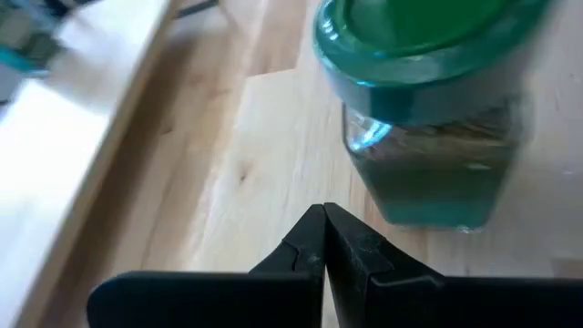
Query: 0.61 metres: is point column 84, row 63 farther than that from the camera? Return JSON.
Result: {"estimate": false}
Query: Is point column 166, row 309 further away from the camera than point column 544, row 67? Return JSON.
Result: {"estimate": false}
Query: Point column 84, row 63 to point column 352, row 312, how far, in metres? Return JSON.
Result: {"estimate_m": 0.33}
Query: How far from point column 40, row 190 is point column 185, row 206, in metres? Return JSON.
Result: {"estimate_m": 0.11}
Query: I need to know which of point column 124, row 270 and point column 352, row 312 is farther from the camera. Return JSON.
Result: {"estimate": "point column 124, row 270"}
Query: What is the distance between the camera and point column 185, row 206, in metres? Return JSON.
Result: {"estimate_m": 0.21}
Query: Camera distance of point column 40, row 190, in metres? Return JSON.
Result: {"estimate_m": 0.21}
